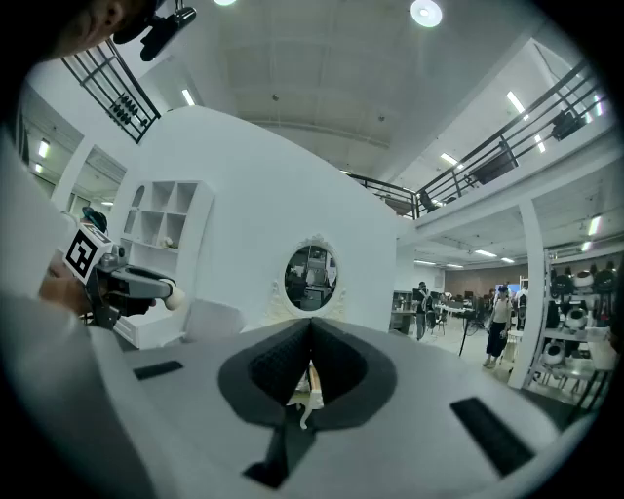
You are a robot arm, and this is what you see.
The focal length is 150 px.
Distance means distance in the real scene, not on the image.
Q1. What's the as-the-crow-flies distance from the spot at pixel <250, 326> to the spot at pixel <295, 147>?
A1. ~72.7 in

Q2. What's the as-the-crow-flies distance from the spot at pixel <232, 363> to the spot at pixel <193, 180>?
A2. ~60.6 in

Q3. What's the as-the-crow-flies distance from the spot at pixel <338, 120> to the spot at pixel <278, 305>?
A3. ~212.9 in

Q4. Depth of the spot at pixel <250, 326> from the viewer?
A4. ~44.5 in

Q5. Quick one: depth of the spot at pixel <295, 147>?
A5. ~56.9 in

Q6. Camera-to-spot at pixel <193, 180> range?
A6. ~40.4 in

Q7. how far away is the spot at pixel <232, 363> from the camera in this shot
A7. ~1.8 in

